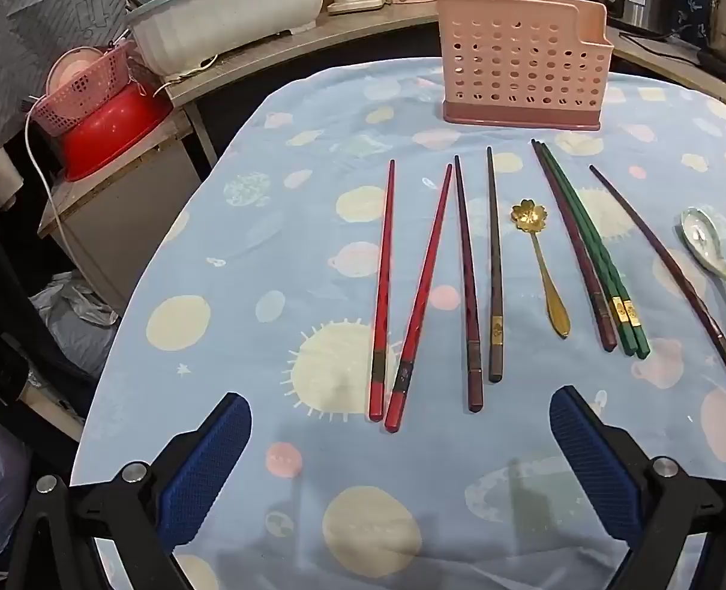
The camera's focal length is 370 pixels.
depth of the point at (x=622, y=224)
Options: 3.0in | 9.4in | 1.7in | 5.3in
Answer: 9.4in
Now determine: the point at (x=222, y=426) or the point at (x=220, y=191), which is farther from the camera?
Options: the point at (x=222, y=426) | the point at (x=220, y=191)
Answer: the point at (x=220, y=191)
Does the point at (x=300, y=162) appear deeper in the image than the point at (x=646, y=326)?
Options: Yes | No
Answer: Yes
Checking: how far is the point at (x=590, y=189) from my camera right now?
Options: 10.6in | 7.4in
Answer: 10.6in
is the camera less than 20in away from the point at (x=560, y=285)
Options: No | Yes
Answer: Yes
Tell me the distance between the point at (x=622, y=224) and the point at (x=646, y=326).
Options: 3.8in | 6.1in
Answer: 3.8in
